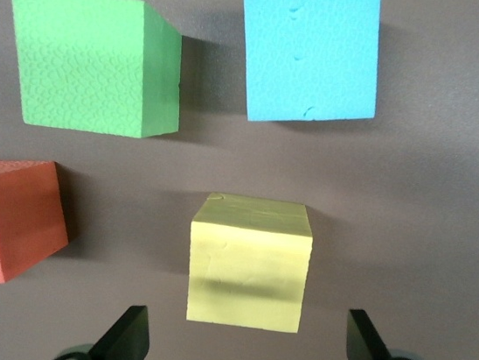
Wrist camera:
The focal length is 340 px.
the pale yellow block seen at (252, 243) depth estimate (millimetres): 177
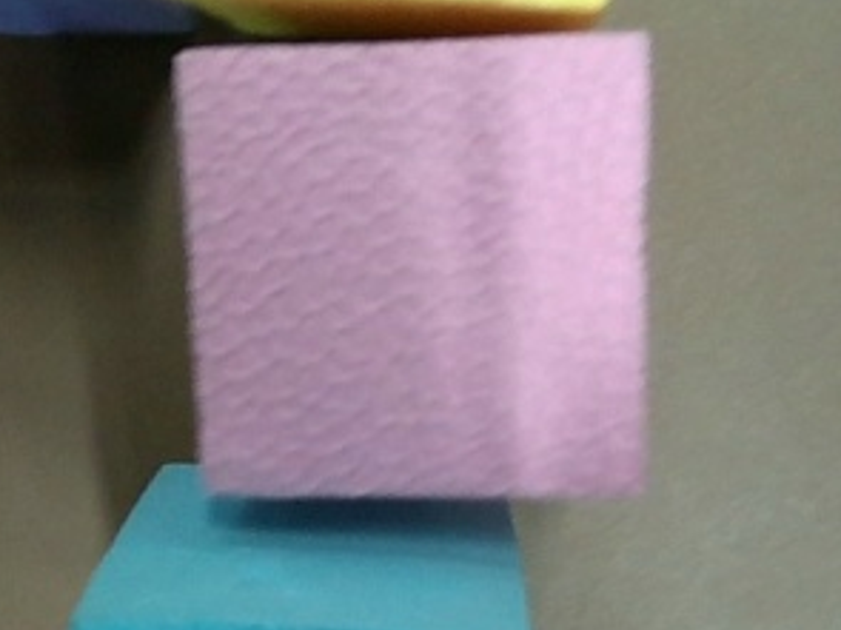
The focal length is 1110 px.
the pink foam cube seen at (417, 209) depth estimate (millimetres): 140
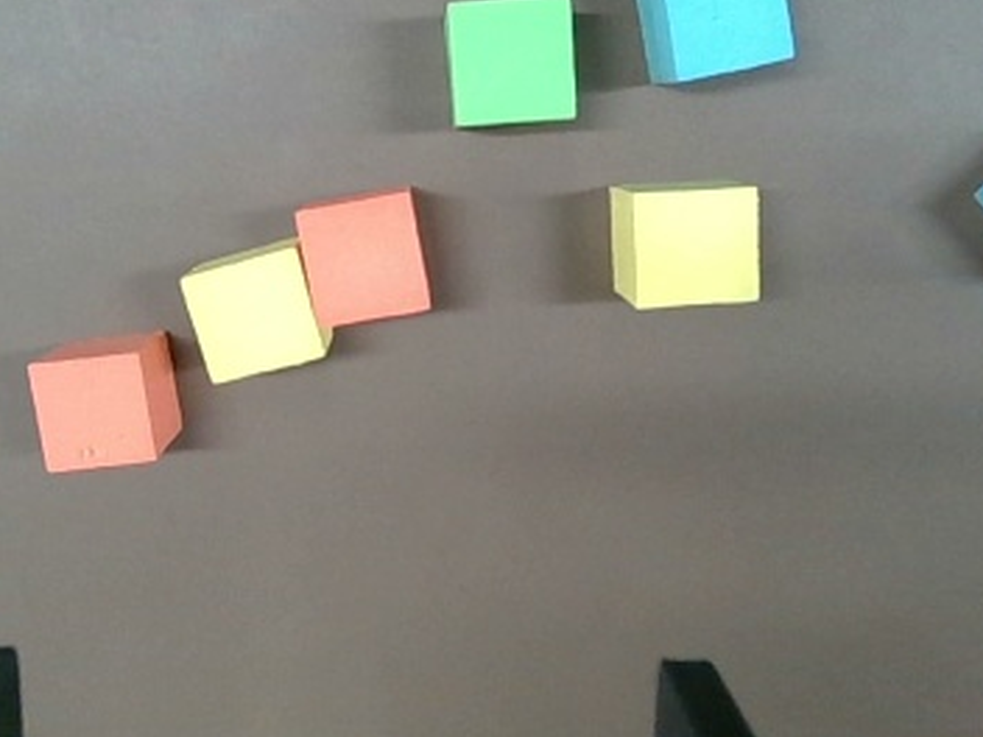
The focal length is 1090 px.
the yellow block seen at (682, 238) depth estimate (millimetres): 550
